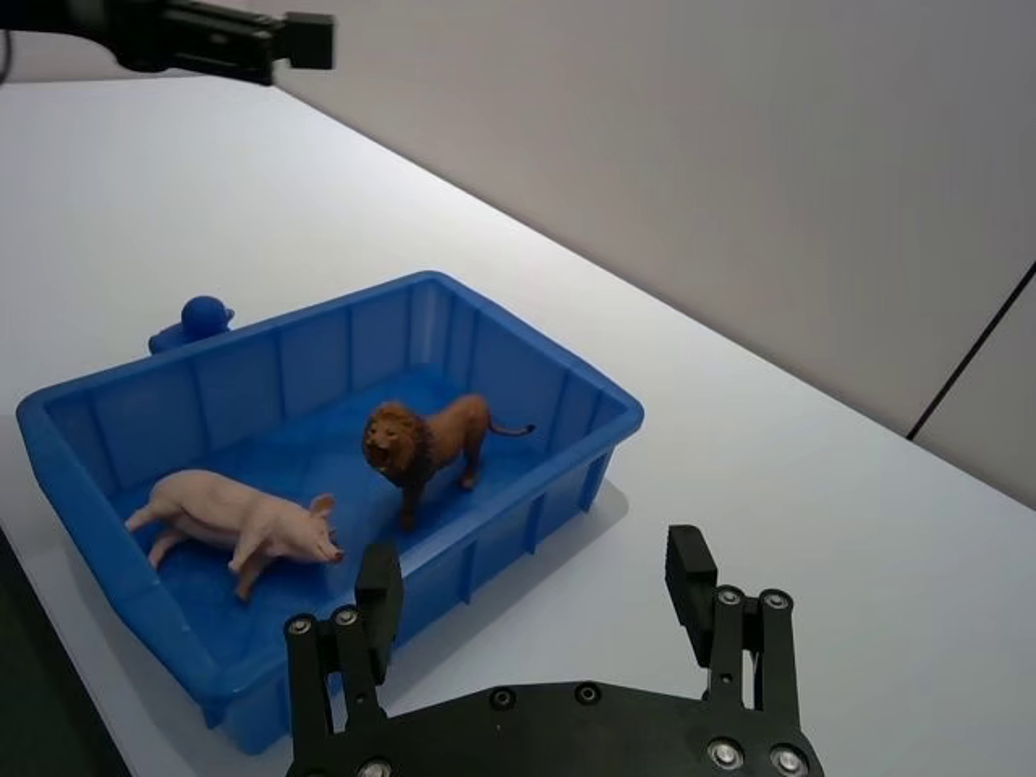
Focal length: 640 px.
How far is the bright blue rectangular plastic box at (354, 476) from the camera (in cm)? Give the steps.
Physical size ≈ 18.0 cm
Opposite edges: (245, 327), (450, 608)
Apparent size = √((450 − 245)² + (608 − 327)²) = 348 px
Distance from the camera = focal length × physical size ÷ apparent size = 640 × 18.0 ÷ 348 = 33.1 cm
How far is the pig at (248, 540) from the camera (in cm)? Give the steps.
Physical size ≈ 9.5 cm
Opposite edges: (130, 517), (341, 558)
Apparent size = √((341 − 130)² + (558 − 517)²) = 215 px
Distance from the camera = focal length × physical size ÷ apparent size = 640 × 9.5 ÷ 215 = 28.3 cm
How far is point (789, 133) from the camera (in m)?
0.471
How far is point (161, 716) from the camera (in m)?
0.251
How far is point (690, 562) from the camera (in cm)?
15.9
